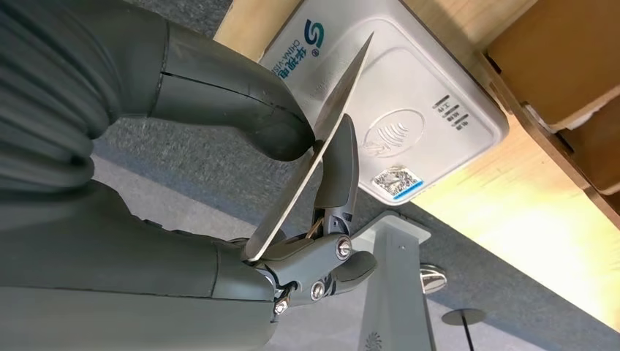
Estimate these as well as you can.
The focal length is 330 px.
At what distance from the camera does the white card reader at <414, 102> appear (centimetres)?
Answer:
16.5
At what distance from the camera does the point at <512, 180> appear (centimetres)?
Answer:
24.6
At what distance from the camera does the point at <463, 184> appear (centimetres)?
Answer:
25.1
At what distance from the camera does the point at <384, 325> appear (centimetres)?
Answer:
129.2
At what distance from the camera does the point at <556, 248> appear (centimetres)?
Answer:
30.7
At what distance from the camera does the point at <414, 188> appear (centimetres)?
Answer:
21.0
